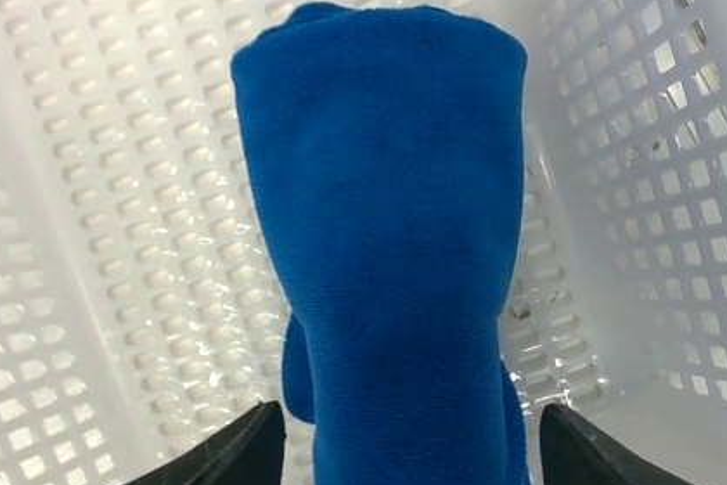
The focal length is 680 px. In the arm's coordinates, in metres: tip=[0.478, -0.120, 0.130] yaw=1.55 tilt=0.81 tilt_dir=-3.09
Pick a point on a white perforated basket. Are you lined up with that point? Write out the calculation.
White perforated basket: at (66, 314)
Spot straight below the gripper: (422, 393)
Gap right in the image ~ -0.137 m
Gap up in the image ~ 0.018 m
Image right, in the arm's axes = (cos(yaw), sin(yaw)) = (cos(1.55), sin(1.55)) = (0.021, 1.000)
Image up, in the arm's axes = (-sin(yaw), cos(yaw)) = (-1.000, 0.021)
Move = gap right * image right + gap up * image up = -0.137 * (0.021, 1.000) + 0.018 * (-1.000, 0.021) = (-0.021, -0.137) m
Target = tip + move = (0.478, -0.120) + (-0.021, -0.137) = (0.457, -0.257) m
Length of the move = sqrt((-0.021)**2 + (-0.137)**2) = 0.139 m
Lined up (within 0.02 m)? 0.139 >= 0.02, so no
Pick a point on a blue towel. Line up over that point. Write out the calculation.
Blue towel: at (381, 115)
Spot straight below the gripper: (422, 393)
Gap right in the image ~ -0.012 m
Gap up in the image ~ 0.076 m
Image right, in the arm's axes = (cos(yaw), sin(yaw)) = (cos(1.55), sin(1.55)) = (0.021, 1.000)
Image up, in the arm's axes = (-sin(yaw), cos(yaw)) = (-1.000, 0.021)
Move = gap right * image right + gap up * image up = -0.012 * (0.021, 1.000) + 0.076 * (-1.000, 0.021) = (-0.076, -0.010) m
Target = tip + move = (0.478, -0.120) + (-0.076, -0.010) = (0.402, -0.130) m
Length of the move = sqrt((-0.076)**2 + (-0.010)**2) = 0.077 m
Lined up before the move (within 0.02 m)? 0.077 >= 0.02, so no
